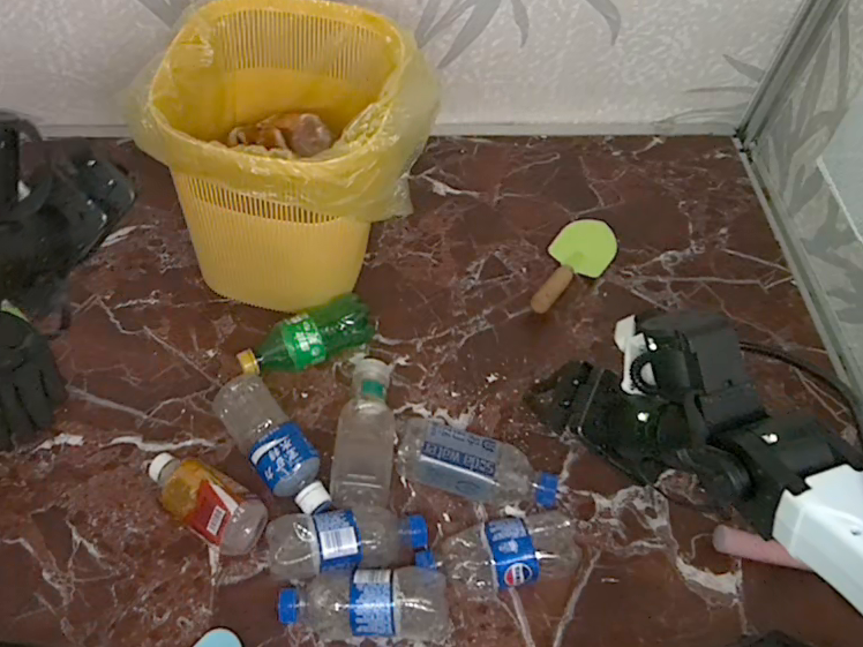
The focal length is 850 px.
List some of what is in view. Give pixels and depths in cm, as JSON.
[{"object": "green trowel wooden handle", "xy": [588, 247], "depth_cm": 110.7}, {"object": "green plastic soda bottle", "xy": [345, 324], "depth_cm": 97.6}]
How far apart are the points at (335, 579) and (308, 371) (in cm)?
24.2
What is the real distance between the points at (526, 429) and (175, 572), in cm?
40.5
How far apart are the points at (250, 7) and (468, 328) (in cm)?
46.3
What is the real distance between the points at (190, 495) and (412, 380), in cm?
29.2
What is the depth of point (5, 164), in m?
0.517
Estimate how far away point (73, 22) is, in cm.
113.8
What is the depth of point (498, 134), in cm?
125.6
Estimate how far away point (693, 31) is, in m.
1.164
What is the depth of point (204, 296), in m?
1.060
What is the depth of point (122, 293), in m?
1.067
